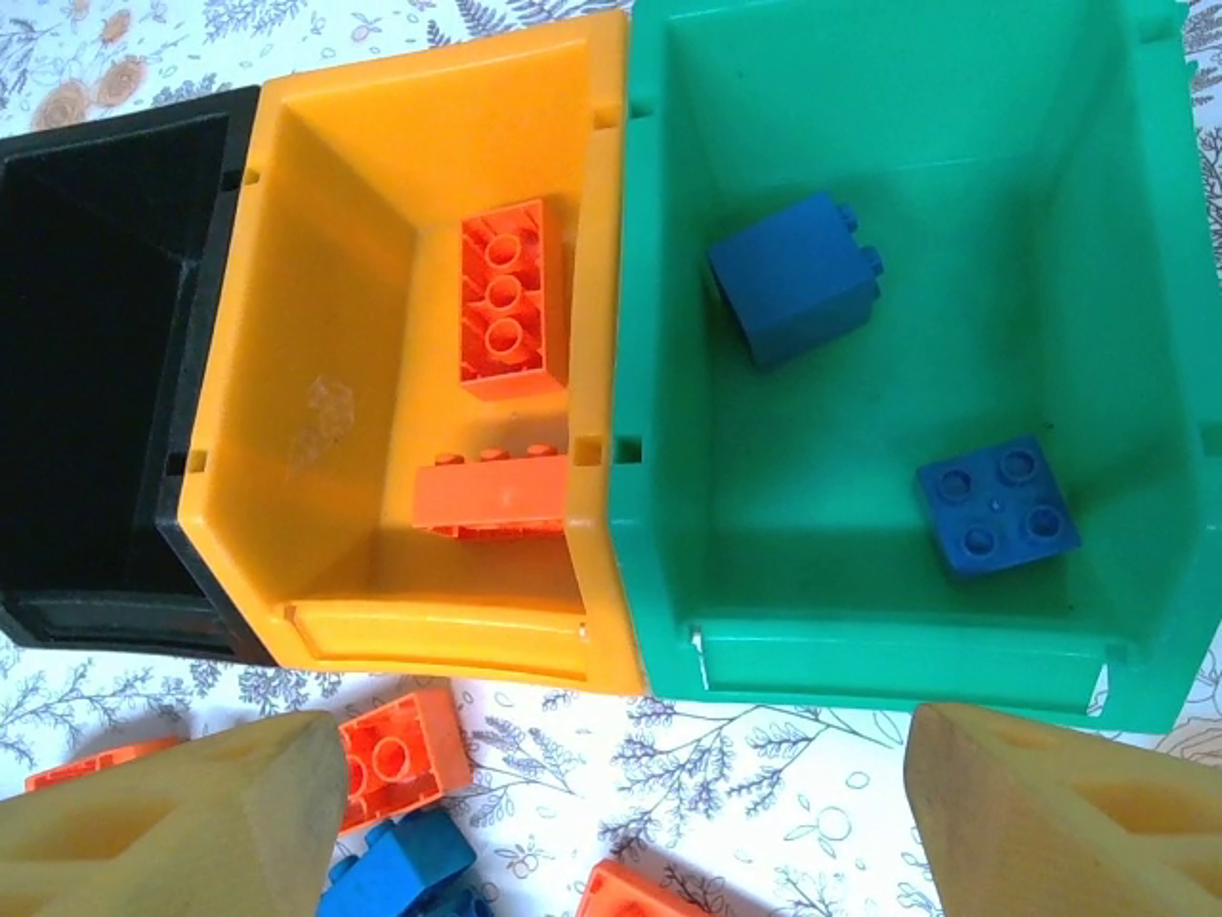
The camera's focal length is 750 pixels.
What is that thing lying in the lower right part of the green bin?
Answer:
It is a blue toy building brick with four studs on top.
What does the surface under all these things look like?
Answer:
It is white and covered with a printed pattern of plants and leaves.
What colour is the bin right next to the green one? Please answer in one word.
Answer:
Orange
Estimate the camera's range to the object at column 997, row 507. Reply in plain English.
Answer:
Estimated at 19.3cm.
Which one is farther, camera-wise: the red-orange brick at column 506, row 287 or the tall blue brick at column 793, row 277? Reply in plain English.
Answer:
I'd go with the red-orange brick.
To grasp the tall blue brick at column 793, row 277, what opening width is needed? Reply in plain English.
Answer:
The tall blue brick at column 793, row 277: about 4.0cm.
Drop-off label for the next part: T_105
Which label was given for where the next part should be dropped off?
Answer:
T_105
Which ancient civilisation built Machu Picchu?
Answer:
The Inca
